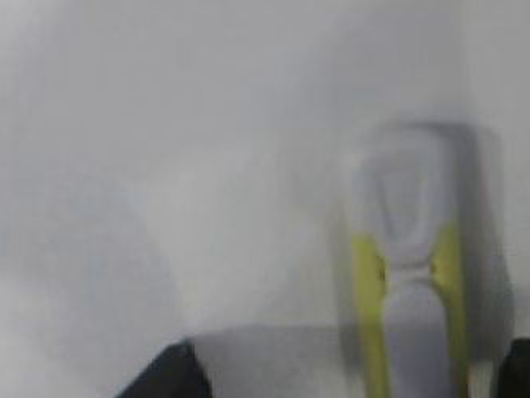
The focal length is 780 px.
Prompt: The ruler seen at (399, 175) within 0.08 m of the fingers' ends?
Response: Yes.

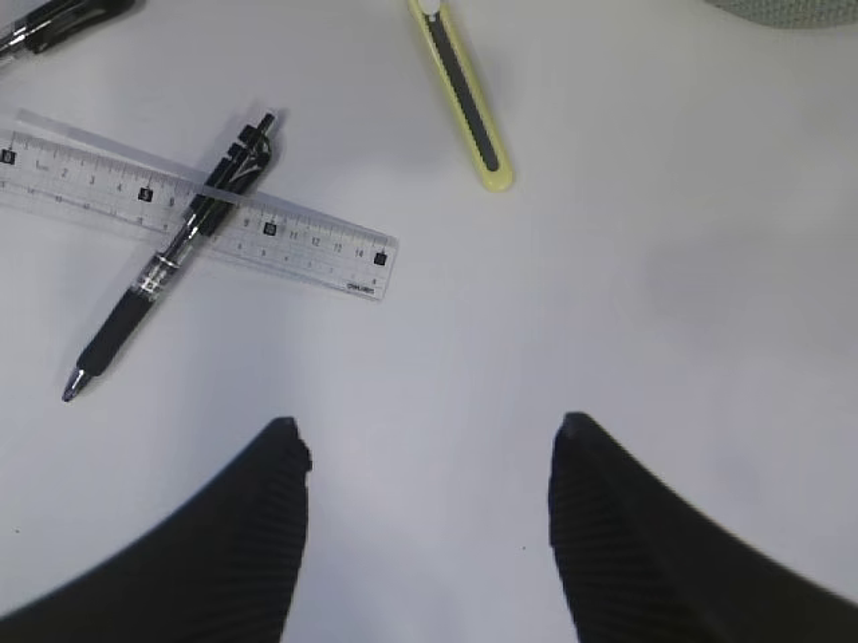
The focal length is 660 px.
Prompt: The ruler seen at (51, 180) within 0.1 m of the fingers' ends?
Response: No.

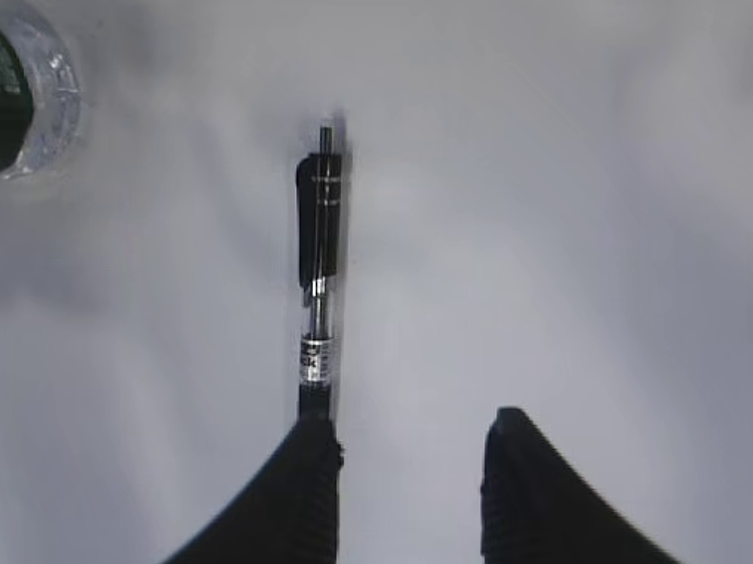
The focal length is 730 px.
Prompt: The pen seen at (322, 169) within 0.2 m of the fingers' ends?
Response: Yes.

